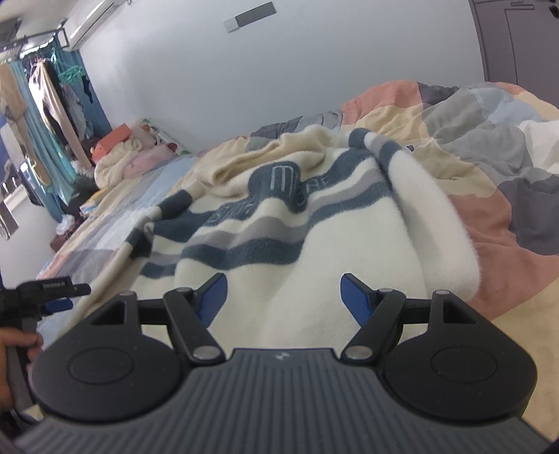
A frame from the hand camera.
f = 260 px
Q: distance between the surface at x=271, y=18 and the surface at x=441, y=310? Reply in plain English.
In the real scene, the surface at x=271, y=18 and the surface at x=441, y=310 are separated by 182.6cm, point to point.

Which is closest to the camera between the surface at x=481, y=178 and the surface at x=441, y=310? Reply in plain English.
Of the surface at x=481, y=178 and the surface at x=441, y=310, the camera is closer to the surface at x=441, y=310.

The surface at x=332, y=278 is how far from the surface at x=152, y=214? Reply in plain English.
A straight line from the surface at x=152, y=214 to the surface at x=332, y=278 would be 39.5cm long.

